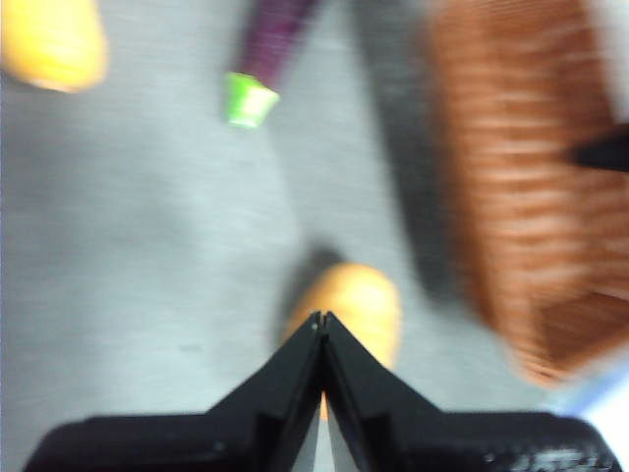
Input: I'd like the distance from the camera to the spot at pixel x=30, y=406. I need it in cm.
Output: about 21.0 centimeters
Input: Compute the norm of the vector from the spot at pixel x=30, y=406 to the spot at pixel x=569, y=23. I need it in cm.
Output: about 45.3 centimeters
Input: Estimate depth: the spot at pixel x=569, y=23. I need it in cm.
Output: about 36.7 centimeters
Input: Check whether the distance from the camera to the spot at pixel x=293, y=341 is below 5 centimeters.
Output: nope
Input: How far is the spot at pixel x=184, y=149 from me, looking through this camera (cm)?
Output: about 28.2 centimeters
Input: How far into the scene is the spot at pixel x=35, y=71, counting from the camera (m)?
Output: about 0.223 meters
